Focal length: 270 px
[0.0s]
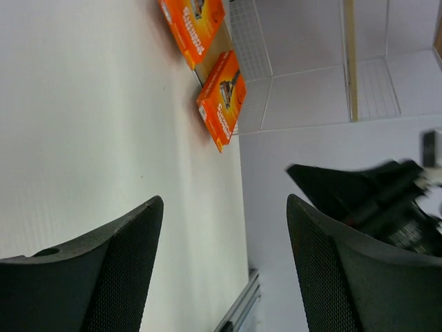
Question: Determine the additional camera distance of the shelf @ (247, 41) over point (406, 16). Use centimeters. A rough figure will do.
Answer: Depth difference is 15 centimetres.

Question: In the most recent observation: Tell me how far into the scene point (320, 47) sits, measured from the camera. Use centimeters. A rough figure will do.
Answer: Close to 64 centimetres.

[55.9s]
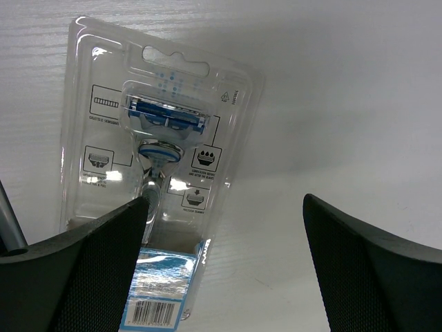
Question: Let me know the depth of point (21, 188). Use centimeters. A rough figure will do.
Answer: The camera is 16 centimetres from point (21, 188).

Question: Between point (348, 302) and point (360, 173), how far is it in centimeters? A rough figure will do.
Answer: Straight line: 12 centimetres.

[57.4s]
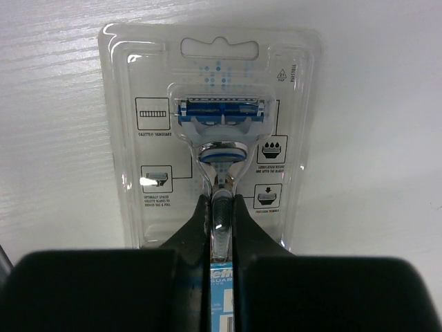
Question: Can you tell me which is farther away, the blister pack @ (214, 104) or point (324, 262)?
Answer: That would be the blister pack @ (214, 104).

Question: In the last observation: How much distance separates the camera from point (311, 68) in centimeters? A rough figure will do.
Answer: Estimated at 14 centimetres.

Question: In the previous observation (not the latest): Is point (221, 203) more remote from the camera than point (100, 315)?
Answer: Yep

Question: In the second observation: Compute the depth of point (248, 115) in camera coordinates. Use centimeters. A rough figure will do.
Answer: Somewhere near 16 centimetres.

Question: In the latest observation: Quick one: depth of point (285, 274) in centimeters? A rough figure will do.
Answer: About 3 centimetres.

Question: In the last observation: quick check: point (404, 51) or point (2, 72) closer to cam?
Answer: Point (2, 72) is closest.

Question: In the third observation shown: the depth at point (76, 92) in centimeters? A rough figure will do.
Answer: Its depth is about 13 centimetres.

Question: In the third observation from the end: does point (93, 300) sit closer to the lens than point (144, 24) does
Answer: Yep

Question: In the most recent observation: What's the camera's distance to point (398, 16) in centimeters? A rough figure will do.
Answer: About 13 centimetres from the camera.

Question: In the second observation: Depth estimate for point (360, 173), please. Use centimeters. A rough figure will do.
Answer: Approximately 19 centimetres.

